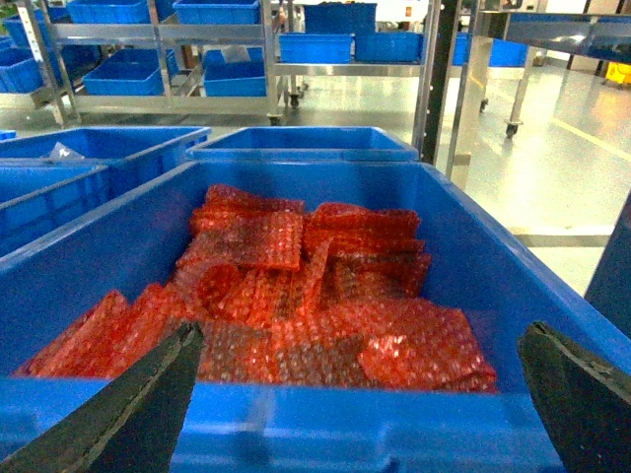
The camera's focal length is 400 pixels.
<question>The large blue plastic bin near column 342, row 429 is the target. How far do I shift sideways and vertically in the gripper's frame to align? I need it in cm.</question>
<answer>0.2 to the left; 5.3 down</answer>
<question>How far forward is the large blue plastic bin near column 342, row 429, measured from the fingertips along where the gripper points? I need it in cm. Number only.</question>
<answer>1.0</answer>
